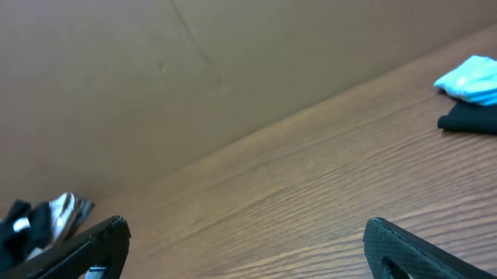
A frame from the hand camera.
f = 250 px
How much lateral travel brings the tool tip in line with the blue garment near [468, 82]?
12.3 in right.
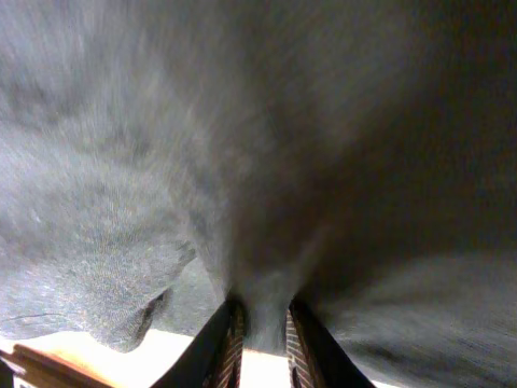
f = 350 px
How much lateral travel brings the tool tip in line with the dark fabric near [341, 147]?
0.7 in right.
